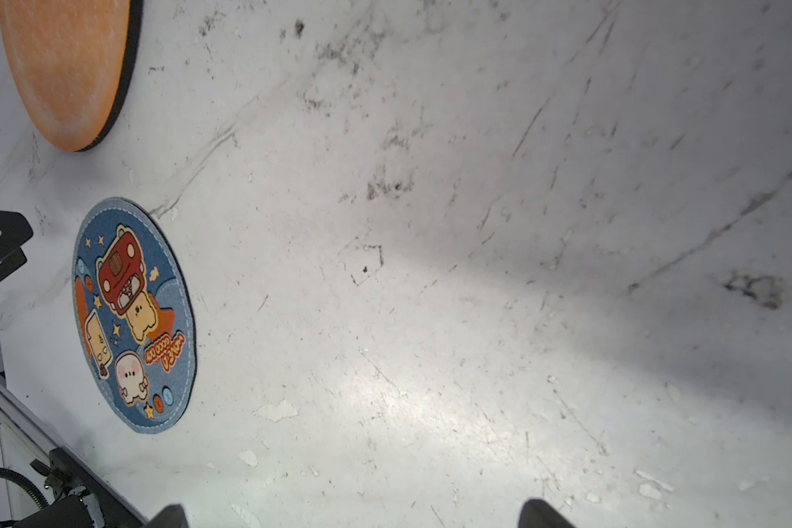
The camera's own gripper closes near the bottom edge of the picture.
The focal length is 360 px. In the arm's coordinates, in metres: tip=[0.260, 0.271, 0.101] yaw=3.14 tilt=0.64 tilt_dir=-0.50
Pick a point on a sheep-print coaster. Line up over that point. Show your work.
Sheep-print coaster: at (135, 316)
Where the gripper would land: (455, 408)
Error right in the picture ≈ -0.261 m
Error up in the picture ≈ 0.015 m
Picture right, in the arm's axes = (cos(yaw), sin(yaw)) = (cos(3.14), sin(3.14)) = (-1.000, 0.002)
Picture up, in the arm's axes = (-sin(yaw), cos(yaw)) = (-0.002, -1.000)
Move = error right · picture right + error up · picture up = -0.261 · (-1.000, 0.002) + 0.015 · (-0.002, -1.000) = (0.261, -0.016) m
Goal = tip + move = (0.260, 0.271) + (0.261, -0.016) = (0.521, 0.255) m
Length of the move = √(0.261² + (-0.016)²) = 0.261 m
Lined up already (within 0.02 m)? 0.261 ≥ 0.02, so no
